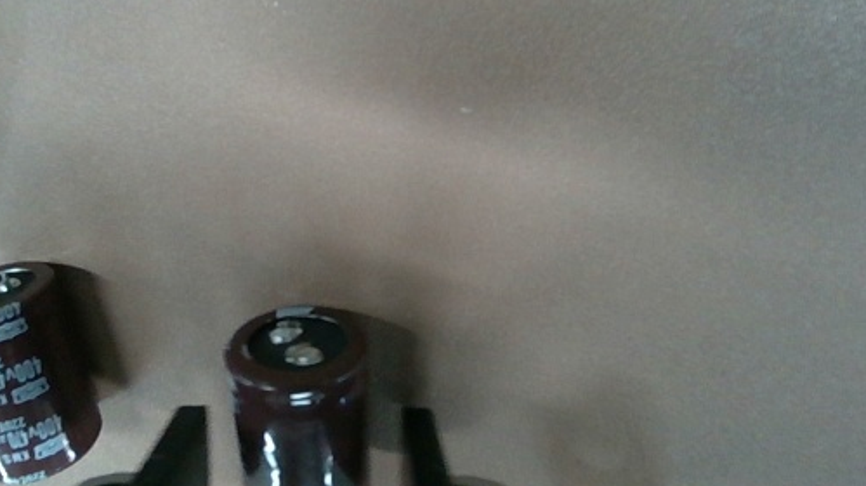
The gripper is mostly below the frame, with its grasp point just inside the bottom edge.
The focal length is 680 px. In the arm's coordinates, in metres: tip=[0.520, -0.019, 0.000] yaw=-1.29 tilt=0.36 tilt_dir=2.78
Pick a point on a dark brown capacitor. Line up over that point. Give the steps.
Dark brown capacitor: at (299, 459)
Where the gripper would land: (301, 466)
Error right in the picture ≈ 0.008 m
Error up in the picture ≈ 0.025 m
Picture right, in the arm's axes = (cos(yaw), sin(yaw)) = (cos(-1.29), sin(-1.29)) = (0.277, -0.961)
Picture up, in the arm's axes = (-sin(yaw), cos(yaw)) = (0.961, 0.277)
Move = error right × picture right + error up × picture up = 0.008 × (0.277, -0.961) + 0.025 × (0.961, 0.277) = (0.026, -0.001) m
Goal = tip + move = (0.520, -0.019) + (0.026, -0.001) = (0.546, -0.020) m
Length of the move = √(0.026² + (-0.001)²) = 0.026 m
Lined up already (within 0.02 m)? 0.026 ≥ 0.02, so no
